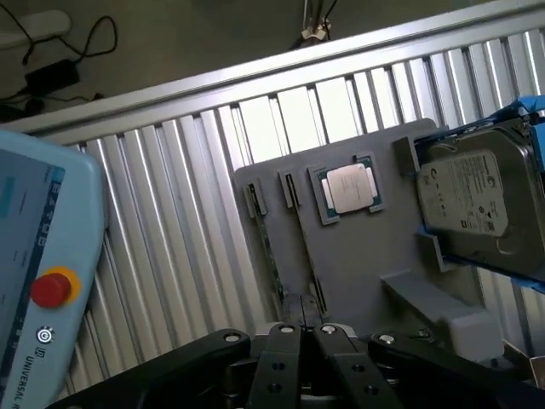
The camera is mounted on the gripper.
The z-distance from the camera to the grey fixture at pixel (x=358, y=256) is 33.6 centimetres.
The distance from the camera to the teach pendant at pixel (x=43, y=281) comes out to 29.0 centimetres.
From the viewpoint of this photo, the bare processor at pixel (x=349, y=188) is 32.0 centimetres away.
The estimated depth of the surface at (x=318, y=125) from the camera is 34.2 centimetres.
